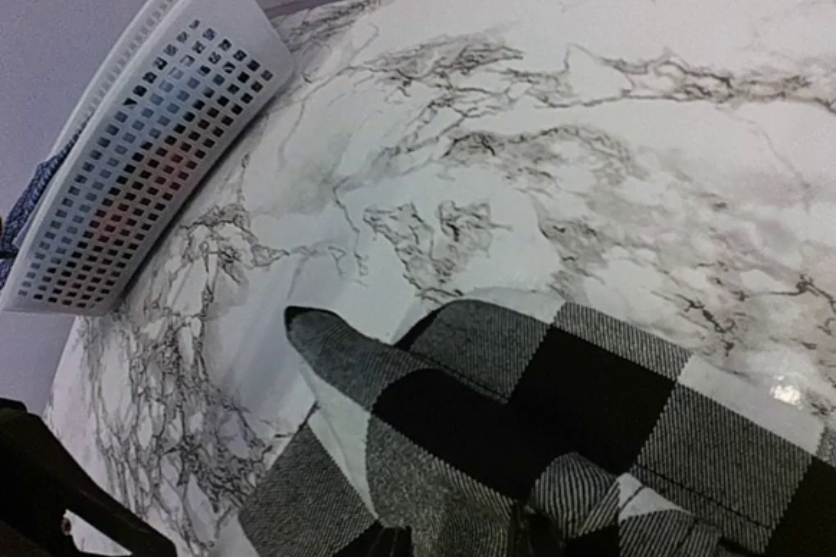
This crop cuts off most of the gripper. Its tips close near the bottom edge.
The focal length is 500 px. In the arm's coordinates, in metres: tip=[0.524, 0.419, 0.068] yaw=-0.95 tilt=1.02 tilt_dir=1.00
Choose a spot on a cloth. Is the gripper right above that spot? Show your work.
Cloth: pixel (714, 517)
Where the gripper would land: (454, 548)
Offset right in the picture ≈ 0.051 m
Offset up in the picture ≈ 0.002 m
Picture right, in the arm's axes = (cos(yaw), sin(yaw)) = (cos(-0.95), sin(-0.95)) = (0.582, -0.813)
Picture up, in the arm's axes = (-sin(yaw), cos(yaw)) = (0.813, 0.582)
Move = offset right × picture right + offset up × picture up = 0.051 × (0.582, -0.813) + 0.002 × (0.813, 0.582) = (0.031, -0.040) m
Goal = tip + move = (0.524, 0.419) + (0.031, -0.040) = (0.555, 0.379) m
Distance to move = √(0.031² + (-0.040)²) = 0.051 m
Lined up (within 0.02 m)? 0.051 ≥ 0.02, so no
